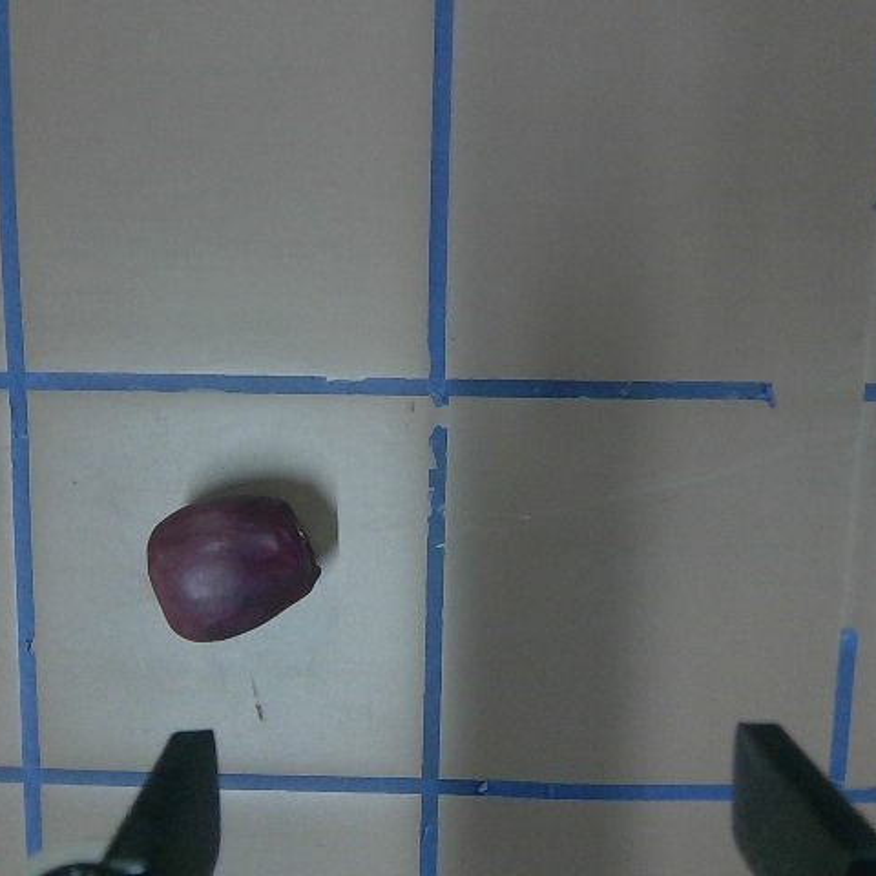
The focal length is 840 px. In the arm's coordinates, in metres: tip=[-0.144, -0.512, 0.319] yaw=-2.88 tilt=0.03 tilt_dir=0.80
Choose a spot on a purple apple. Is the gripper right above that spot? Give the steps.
Purple apple: pixel (232, 568)
Spot straight below the gripper: (442, 472)
Error right in the image ≈ -0.110 m
Error up in the image ≈ -0.042 m
Image right, in the arm's axes = (cos(yaw), sin(yaw)) = (cos(-2.88), sin(-2.88)) = (-0.966, -0.259)
Image up, in the arm's axes = (-sin(yaw), cos(yaw)) = (0.259, -0.966)
Move = error right · image right + error up · image up = -0.110 · (-0.966, -0.259) + (-0.042) · (0.259, -0.966) = (0.095, 0.069) m
Goal = tip + move = (-0.144, -0.512) + (0.095, 0.069) = (-0.049, -0.443) m
Length of the move = √(0.095² + 0.069²) = 0.117 m
Lined up (within 0.02 m)? 0.117 ≥ 0.02, so no
